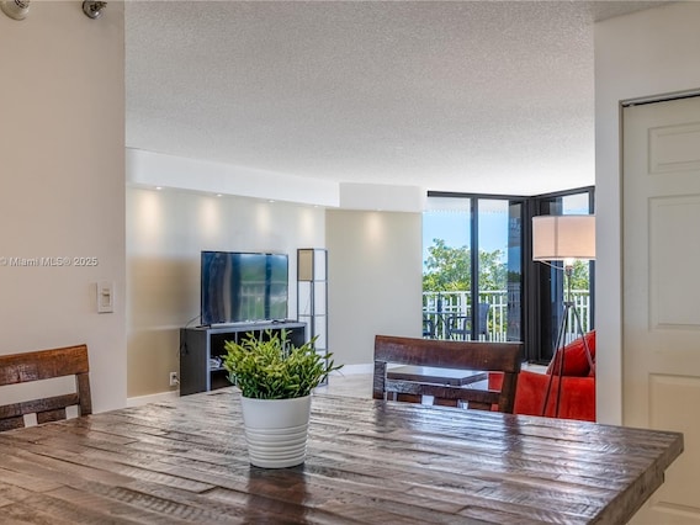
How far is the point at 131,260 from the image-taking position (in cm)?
598

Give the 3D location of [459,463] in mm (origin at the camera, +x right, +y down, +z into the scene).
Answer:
(219, 404, 1315)

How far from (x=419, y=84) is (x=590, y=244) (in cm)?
136

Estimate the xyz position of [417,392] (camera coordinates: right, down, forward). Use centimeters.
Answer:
(20, 40, 199)

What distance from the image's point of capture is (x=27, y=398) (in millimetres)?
2314

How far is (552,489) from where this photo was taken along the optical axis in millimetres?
1152

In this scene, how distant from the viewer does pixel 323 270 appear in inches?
305

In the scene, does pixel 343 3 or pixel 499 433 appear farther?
pixel 343 3

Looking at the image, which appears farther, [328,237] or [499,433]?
[328,237]

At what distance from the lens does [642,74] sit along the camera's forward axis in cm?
287

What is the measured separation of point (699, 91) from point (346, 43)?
1566 millimetres

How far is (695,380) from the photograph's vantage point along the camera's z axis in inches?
108

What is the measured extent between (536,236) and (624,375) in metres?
1.21

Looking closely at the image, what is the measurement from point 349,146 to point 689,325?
3.52 m

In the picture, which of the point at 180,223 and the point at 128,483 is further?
the point at 180,223

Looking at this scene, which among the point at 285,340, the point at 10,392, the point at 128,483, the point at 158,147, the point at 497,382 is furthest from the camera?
the point at 158,147

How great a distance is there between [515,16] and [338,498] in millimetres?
2401

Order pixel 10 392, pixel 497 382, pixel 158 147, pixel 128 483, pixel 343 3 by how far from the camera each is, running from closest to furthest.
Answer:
1. pixel 128 483
2. pixel 10 392
3. pixel 343 3
4. pixel 497 382
5. pixel 158 147

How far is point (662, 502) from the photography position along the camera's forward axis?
2.82 meters

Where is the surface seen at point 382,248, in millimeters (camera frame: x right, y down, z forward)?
(420, -183, 8443)

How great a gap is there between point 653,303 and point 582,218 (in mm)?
956

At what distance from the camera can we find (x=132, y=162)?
5755 mm

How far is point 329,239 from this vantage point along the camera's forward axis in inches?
323
